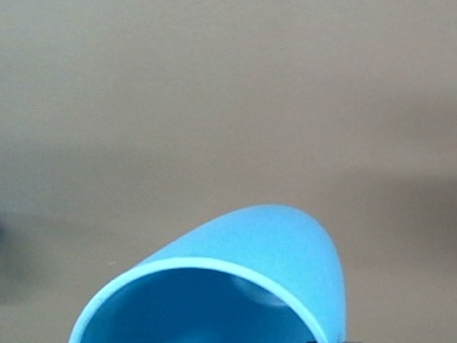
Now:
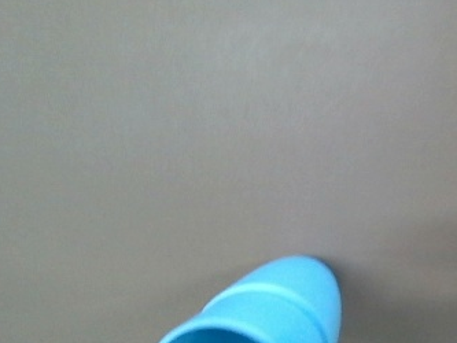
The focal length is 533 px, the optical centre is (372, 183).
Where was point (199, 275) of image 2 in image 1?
out of view
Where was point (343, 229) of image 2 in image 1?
[0, 194]
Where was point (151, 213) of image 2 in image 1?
out of view
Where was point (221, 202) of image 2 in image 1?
out of view
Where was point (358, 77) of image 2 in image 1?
[14, 73]
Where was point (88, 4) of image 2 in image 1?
out of view
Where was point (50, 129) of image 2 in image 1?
out of view
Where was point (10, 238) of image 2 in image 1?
out of view
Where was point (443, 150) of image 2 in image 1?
[86, 149]
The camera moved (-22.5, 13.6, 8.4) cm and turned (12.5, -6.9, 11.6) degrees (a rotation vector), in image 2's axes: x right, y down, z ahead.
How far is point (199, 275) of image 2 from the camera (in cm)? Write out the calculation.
Same point in image 1: out of view, so can't triangulate
Depth ≈ 39.7 cm
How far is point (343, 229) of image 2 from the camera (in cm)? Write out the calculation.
Same point in image 1: (0, 194)
Lens distortion: too large to triangulate
Depth ≈ 38.4 cm
